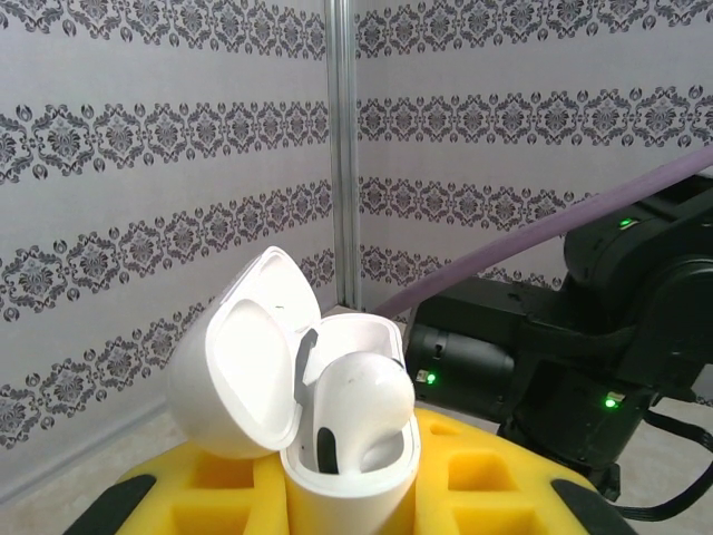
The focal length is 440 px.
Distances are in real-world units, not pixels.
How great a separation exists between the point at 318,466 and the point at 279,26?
718 millimetres

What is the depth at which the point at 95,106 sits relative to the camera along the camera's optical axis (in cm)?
46.8

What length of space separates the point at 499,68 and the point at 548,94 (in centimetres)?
7.9

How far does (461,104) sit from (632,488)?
0.538m

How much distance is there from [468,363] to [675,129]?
1.682 feet

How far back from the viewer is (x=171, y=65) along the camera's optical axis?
0.529 m

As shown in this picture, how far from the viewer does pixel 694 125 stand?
515 mm

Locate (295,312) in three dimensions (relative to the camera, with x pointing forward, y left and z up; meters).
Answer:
(0.098, 0.012, -0.009)

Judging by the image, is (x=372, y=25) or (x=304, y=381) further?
(x=372, y=25)

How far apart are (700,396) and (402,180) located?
21.16 inches

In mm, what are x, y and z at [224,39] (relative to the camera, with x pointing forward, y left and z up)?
(582, 167, 310)

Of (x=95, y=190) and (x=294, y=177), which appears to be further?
(x=294, y=177)

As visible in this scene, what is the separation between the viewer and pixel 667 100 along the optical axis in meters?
0.522

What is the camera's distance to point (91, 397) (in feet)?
1.698

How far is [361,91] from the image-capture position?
76.0cm

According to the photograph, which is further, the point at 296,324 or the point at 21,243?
the point at 21,243

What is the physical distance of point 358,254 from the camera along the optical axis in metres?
0.871

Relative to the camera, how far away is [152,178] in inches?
21.06

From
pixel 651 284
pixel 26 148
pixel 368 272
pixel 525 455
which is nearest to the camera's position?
pixel 525 455

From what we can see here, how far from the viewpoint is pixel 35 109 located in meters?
0.425

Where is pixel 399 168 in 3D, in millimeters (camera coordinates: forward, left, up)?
(764, -88, 178)

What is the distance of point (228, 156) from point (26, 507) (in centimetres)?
46.5

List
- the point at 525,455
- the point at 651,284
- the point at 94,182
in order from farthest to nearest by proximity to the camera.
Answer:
the point at 94,182
the point at 651,284
the point at 525,455
